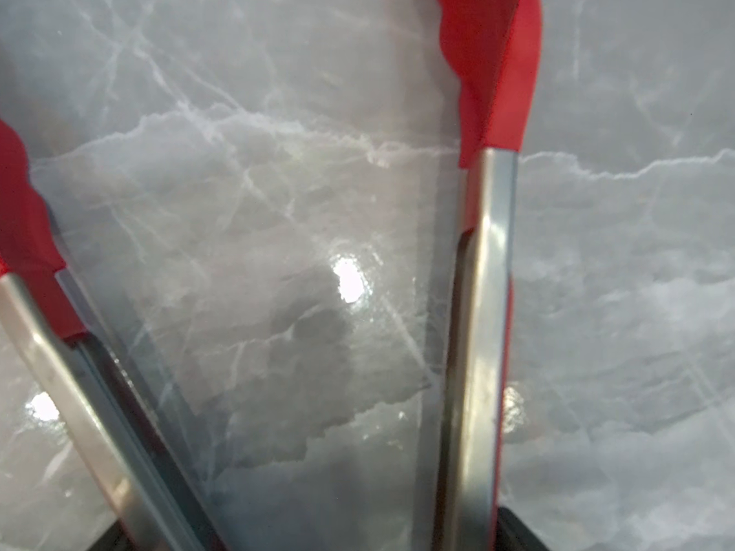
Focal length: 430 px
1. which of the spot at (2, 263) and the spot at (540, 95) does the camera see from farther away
The spot at (540, 95)
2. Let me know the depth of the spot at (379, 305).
0.103 m
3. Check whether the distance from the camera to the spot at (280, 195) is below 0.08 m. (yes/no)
No
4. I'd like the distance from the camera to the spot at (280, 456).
0.098 m
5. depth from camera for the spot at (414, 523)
0.101 m
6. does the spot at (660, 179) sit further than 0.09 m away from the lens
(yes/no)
Yes
